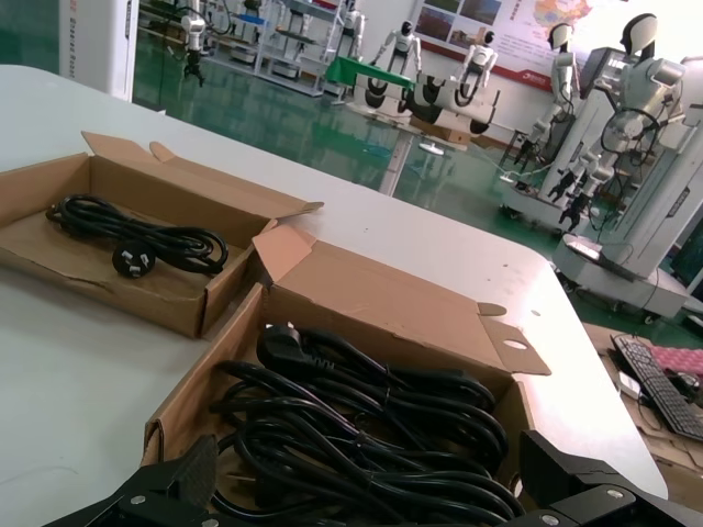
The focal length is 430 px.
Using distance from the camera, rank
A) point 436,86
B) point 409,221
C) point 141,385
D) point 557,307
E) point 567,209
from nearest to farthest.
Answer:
point 141,385 → point 557,307 → point 409,221 → point 436,86 → point 567,209

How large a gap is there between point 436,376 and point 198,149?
63.3 centimetres

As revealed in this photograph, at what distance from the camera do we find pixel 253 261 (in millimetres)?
440

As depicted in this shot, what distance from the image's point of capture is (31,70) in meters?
0.877

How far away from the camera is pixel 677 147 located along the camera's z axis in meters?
2.367

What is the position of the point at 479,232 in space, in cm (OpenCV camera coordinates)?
(24.8, -6.6, 84.6)

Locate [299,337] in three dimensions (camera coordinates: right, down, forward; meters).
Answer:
(-0.042, 0.056, 0.335)

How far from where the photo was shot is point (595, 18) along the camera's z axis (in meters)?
4.459

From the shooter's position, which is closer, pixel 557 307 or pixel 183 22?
pixel 557 307

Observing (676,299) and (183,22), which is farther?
(676,299)

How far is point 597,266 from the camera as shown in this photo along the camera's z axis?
253.7 cm

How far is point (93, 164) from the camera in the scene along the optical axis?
19.99 inches

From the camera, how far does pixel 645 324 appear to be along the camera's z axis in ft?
8.938

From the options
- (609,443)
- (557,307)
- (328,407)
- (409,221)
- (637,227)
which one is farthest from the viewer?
(637,227)

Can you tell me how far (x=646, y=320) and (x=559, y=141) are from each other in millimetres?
1567

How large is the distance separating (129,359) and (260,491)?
15.5 centimetres

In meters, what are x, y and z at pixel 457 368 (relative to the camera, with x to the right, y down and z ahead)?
(0.093, 0.092, 0.383)

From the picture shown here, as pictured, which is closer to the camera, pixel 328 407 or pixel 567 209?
pixel 328 407

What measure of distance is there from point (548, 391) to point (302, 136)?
11.995ft

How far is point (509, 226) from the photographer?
3.262m

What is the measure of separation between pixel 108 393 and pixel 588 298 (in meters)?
2.925

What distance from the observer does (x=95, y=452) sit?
0.264 meters

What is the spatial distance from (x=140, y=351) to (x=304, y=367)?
13.7 cm
